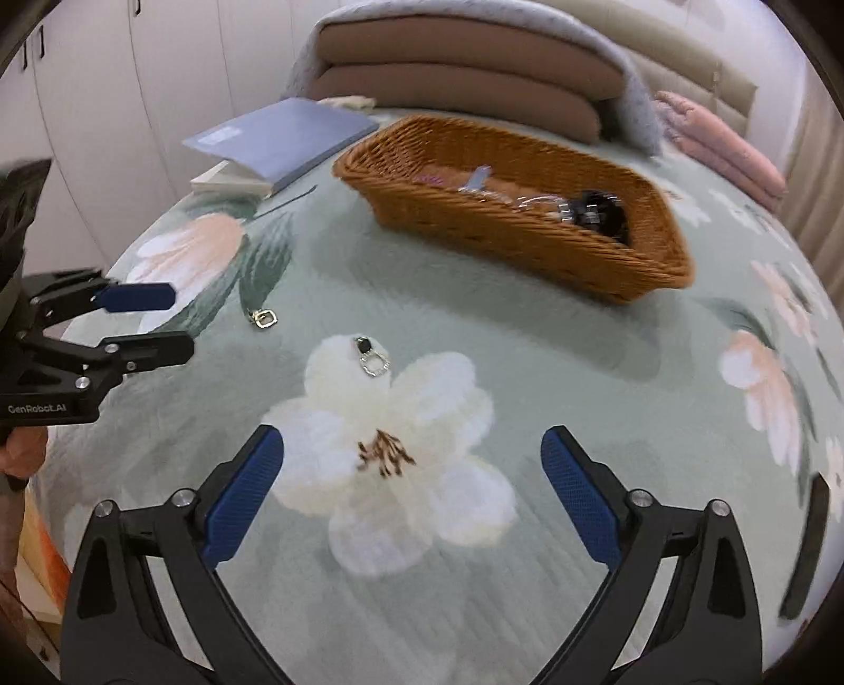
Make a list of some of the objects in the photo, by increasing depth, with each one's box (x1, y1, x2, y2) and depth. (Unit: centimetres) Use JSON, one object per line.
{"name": "silver earring", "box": [353, 337, 390, 377], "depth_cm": 19.3}
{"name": "silver earring", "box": [248, 310, 279, 329], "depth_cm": 21.3}
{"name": "brown wicker basket", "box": [333, 115, 694, 302], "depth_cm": 27.6}
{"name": "brown folded blanket", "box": [308, 64, 601, 144], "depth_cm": 47.1}

